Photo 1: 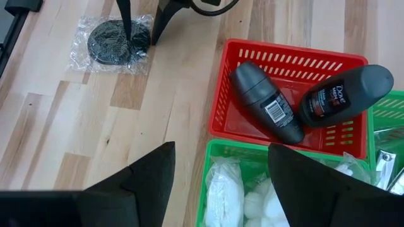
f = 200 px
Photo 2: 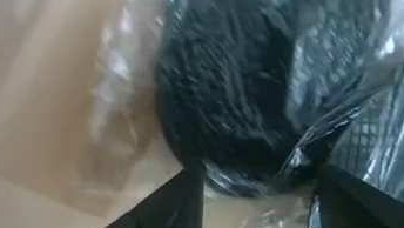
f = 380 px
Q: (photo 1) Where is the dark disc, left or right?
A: left
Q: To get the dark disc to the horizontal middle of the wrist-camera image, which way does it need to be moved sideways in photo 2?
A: left
